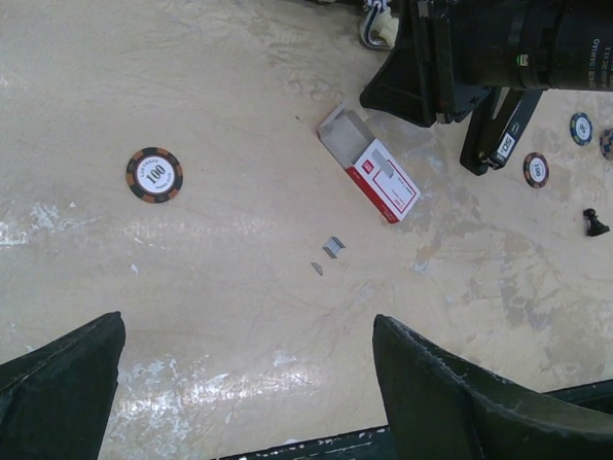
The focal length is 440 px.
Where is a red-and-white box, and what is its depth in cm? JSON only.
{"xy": [379, 175], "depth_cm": 38.0}
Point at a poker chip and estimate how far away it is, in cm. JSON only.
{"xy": [154, 172], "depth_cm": 31.5}
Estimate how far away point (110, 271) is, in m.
0.30
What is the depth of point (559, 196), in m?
0.50
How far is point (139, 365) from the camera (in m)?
0.31
